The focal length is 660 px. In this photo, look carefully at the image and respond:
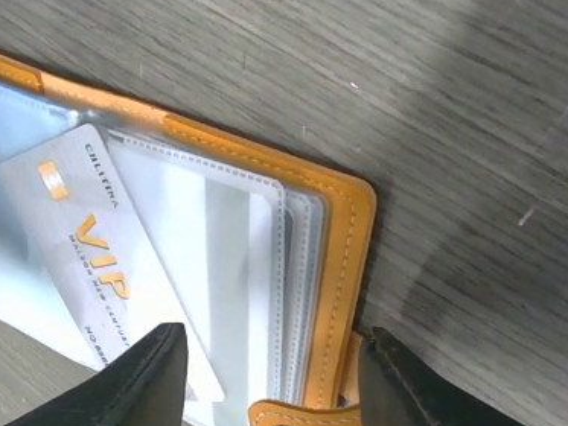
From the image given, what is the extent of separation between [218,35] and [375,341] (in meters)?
0.075

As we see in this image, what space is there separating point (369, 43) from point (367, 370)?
0.064 metres

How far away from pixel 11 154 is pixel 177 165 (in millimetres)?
65

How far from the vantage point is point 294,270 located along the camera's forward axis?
154 mm

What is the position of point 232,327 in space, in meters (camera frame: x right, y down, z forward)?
(-0.014, 0.030, 0.172)

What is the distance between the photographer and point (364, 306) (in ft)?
0.520

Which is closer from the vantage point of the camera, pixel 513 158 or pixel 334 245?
pixel 513 158

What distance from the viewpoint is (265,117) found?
152 mm

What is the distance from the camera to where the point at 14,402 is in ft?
0.951

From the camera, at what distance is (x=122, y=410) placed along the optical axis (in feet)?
0.299

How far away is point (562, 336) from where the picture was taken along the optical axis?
134 mm

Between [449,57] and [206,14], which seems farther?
[206,14]

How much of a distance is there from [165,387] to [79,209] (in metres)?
0.083

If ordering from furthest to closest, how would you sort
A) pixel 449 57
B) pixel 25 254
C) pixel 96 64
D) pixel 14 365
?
pixel 14 365
pixel 25 254
pixel 96 64
pixel 449 57

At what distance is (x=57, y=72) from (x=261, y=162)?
71mm

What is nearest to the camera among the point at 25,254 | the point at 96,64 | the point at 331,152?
the point at 331,152

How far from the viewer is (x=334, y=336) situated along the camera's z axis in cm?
15.8

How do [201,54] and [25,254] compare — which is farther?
[25,254]

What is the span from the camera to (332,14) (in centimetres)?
13.3

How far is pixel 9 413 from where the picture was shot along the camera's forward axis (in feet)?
0.974

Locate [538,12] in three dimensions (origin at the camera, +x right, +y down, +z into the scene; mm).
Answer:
(43, -33, 113)

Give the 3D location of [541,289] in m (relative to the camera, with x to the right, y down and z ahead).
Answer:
(0.052, 0.016, 0.132)

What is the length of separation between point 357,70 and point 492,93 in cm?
2.7
